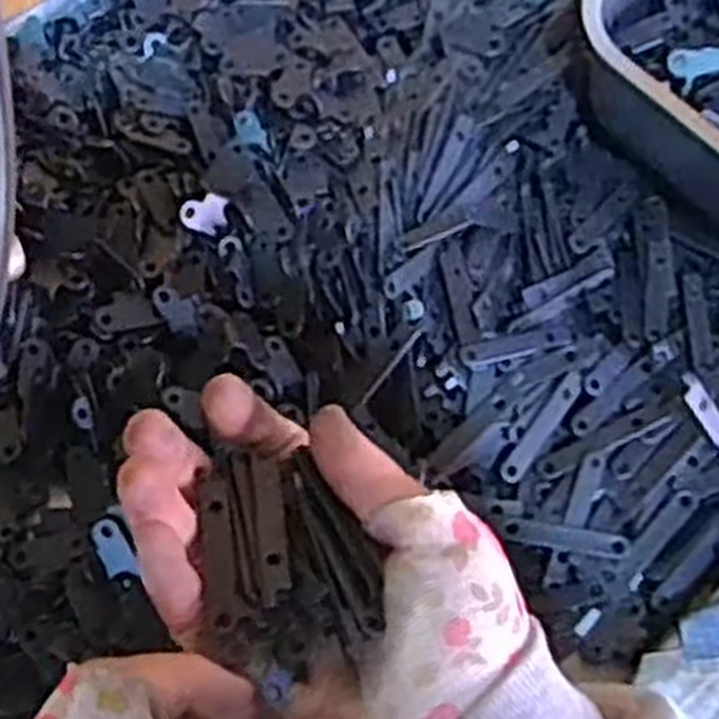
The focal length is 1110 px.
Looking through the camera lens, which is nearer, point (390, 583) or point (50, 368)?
point (390, 583)

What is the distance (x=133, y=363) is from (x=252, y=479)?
11.0 centimetres

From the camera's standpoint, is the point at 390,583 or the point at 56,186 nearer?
the point at 390,583

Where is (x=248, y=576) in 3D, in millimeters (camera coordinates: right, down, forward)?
(-31, 62, 311)

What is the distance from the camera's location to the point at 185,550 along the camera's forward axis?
307 millimetres

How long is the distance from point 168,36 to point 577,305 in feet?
0.679

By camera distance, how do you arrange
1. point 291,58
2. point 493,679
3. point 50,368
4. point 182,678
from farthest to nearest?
point 291,58, point 50,368, point 493,679, point 182,678

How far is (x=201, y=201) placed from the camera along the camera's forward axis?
439 millimetres

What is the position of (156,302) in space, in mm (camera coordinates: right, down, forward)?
(-79, -22, 428)

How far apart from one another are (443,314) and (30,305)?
0.518 ft

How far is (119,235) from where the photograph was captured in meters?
0.433

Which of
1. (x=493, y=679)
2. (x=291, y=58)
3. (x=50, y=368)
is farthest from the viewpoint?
(x=291, y=58)

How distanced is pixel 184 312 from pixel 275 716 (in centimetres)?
17.7

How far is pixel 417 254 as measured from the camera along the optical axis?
44.0 centimetres

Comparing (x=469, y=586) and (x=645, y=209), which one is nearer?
(x=469, y=586)

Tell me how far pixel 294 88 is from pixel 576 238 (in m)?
0.129

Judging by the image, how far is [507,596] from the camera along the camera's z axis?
1.027ft

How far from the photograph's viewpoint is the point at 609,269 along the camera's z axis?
0.461 meters

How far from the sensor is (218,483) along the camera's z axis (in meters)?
0.329

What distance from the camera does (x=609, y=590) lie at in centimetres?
40.6

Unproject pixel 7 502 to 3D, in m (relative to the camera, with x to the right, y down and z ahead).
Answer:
(-0.133, 0.054, 0.406)

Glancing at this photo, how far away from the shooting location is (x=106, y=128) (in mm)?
456

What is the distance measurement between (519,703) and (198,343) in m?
0.189
